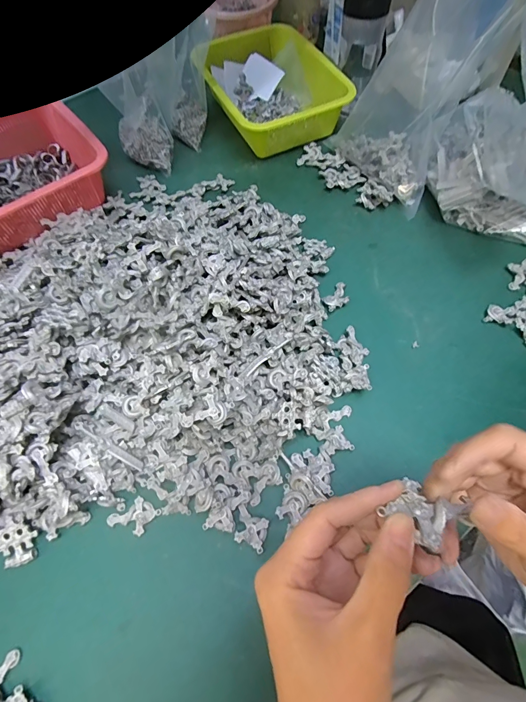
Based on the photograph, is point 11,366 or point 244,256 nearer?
point 11,366

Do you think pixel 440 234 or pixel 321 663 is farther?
pixel 440 234

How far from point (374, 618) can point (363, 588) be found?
0.035 feet

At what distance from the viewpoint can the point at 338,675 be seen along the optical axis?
0.147 metres

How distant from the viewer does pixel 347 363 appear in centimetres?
41.8

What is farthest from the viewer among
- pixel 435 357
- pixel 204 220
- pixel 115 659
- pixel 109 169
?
pixel 109 169

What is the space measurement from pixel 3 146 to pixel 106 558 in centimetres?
64.7

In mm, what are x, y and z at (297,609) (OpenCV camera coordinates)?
(15, 112, 161)

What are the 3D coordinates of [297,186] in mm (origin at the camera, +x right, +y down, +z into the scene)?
(54, -259, 582)

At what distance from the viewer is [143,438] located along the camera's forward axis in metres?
0.366

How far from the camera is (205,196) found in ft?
1.886

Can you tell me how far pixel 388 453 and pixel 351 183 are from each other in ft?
1.338

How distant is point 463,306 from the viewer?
0.459 metres

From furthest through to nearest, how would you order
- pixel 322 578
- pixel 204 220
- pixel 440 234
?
pixel 440 234 → pixel 204 220 → pixel 322 578

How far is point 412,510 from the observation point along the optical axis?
0.176 m

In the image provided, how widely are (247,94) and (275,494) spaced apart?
0.698 meters

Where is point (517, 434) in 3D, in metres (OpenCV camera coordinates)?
(0.125, 0.041, 0.182)

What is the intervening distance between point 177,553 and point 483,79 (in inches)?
34.79

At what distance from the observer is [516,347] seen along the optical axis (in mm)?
425

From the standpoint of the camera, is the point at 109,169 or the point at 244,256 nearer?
the point at 244,256

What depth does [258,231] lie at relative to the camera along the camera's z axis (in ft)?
1.597

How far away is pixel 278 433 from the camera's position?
375 millimetres

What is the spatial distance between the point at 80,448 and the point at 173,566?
0.478 feet
